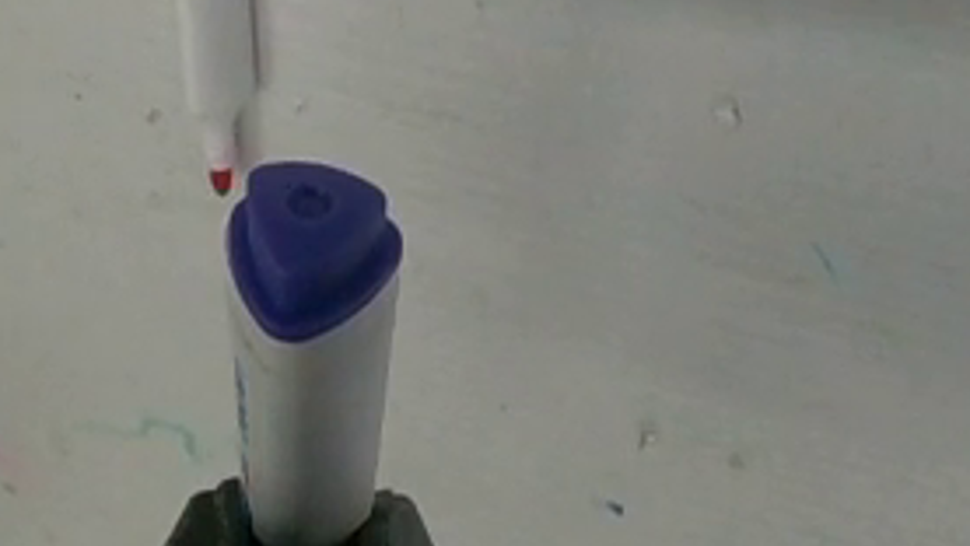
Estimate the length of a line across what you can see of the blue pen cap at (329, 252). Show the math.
Real size ≈ 1.4 cm
Edges: (229, 252), (400, 252)
Size in the image = 400 − 229 = 171 px
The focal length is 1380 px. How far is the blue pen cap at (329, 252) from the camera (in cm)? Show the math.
Distance from the camera = focal length × real size / size in the image = 1380 × 1.4 / 171 = 11.3 cm
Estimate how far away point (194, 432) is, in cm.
29.3
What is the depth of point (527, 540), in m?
0.26
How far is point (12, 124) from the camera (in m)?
0.26
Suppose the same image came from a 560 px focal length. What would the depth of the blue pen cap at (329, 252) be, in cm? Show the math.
Distance from the camera = focal length × real size / size in the image = 560 × 1.4 / 171 = 4.6 cm
